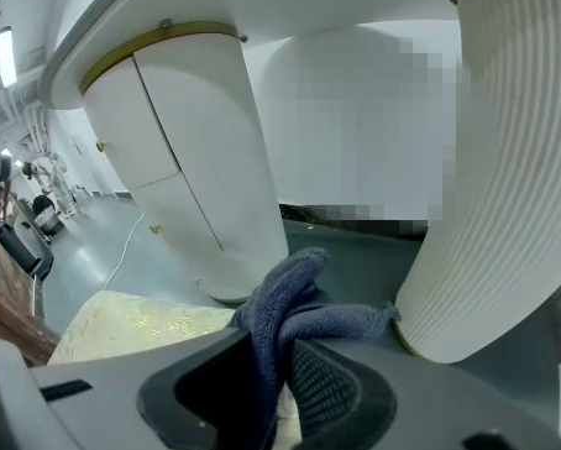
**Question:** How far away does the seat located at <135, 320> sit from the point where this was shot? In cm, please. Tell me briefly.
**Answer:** Approximately 14.4 cm.

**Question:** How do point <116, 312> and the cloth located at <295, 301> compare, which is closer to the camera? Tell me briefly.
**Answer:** The cloth located at <295, 301>.

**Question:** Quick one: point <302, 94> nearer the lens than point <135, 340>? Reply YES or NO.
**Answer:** NO

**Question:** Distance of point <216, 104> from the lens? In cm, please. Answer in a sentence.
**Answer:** The camera is 31.1 cm from point <216, 104>.

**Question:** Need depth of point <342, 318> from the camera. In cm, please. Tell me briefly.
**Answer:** Somewhere near 9.6 cm.

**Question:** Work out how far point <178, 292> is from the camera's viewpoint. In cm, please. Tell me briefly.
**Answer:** Close to 73.0 cm.

